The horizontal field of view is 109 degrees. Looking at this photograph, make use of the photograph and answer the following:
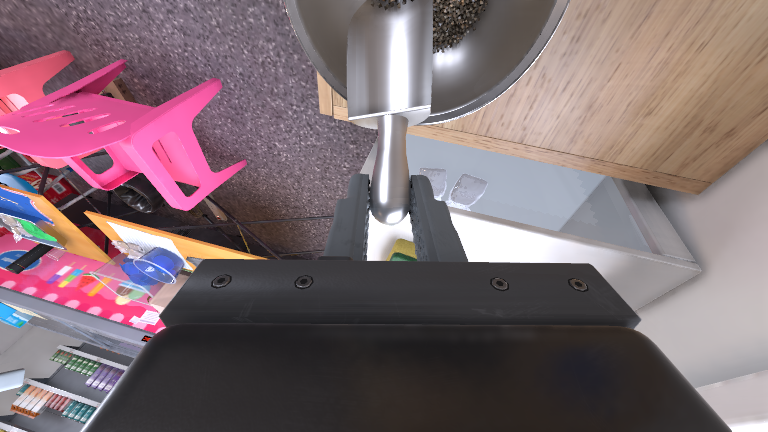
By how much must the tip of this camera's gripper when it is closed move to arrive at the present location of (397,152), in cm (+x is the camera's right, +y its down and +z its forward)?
(0.4, -1.8, -1.5)

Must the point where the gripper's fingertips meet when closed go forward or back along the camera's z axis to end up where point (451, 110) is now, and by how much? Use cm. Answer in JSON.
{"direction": "forward", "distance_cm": 6.9}

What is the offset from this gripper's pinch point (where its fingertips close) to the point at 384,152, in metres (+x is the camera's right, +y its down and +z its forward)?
(-0.003, -0.018, -0.015)

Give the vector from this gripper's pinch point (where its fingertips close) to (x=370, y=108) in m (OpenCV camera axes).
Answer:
(-0.011, -0.050, 0.007)

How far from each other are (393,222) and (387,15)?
0.438 ft

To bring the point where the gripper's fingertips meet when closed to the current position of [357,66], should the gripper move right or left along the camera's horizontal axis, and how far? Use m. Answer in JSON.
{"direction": "left", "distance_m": 0.019}

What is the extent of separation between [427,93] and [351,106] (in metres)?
0.044

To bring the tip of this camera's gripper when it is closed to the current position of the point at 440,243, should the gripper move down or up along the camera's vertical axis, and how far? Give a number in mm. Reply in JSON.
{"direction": "down", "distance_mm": 26}

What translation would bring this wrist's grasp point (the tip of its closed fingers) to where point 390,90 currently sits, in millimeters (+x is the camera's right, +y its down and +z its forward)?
(1, -62, 8)

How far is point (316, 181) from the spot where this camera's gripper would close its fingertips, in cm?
147.1

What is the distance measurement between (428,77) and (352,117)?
0.047 meters

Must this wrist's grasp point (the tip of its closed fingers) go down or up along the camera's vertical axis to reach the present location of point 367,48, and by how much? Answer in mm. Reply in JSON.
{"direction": "up", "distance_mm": 88}

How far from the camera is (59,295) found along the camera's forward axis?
168.1 cm

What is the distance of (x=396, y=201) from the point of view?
0.141 meters

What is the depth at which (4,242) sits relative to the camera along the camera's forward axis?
1.885 m

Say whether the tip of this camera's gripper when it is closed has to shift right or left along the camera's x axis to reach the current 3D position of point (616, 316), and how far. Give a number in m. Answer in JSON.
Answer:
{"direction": "right", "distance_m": 0.051}

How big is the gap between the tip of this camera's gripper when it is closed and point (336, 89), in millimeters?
128

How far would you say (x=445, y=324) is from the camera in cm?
6.4

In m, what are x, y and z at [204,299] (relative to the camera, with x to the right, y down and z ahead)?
(-0.042, 0.020, 0.066)

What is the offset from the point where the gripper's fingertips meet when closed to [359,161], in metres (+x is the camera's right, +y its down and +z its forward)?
(-0.127, -0.259, 1.239)
